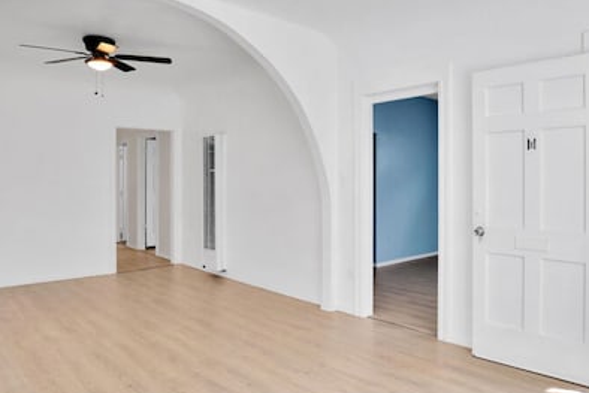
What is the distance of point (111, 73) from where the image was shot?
6120 mm

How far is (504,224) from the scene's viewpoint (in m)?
3.36

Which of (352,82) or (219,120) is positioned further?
(219,120)

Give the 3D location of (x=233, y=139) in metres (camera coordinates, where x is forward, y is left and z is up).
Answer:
(6.17, 0.81, 0.77)

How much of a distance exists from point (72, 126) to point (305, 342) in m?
4.58

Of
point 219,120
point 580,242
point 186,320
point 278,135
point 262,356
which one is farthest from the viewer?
point 219,120

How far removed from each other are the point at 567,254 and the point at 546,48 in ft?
4.66

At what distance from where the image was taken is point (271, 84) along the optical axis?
5558 millimetres

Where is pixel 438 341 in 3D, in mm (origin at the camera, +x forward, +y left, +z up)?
(3842, -1198, -1198)

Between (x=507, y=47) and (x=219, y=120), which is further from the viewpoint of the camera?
(x=219, y=120)

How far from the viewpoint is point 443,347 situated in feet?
12.2

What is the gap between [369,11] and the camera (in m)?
3.82

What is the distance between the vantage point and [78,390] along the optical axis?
2988 millimetres

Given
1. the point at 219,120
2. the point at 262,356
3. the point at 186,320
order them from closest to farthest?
the point at 262,356
the point at 186,320
the point at 219,120

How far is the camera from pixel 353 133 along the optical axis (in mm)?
4475

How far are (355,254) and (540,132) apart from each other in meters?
2.04

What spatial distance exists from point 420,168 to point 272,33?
172 inches

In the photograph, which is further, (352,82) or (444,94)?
(352,82)

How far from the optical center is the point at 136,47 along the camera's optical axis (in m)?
4.99

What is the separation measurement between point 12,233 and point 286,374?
15.0 ft

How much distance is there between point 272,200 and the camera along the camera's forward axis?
5.60 metres

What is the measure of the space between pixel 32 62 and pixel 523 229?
554 centimetres

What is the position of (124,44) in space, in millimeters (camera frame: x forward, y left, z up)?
(4871, 1799, 1624)
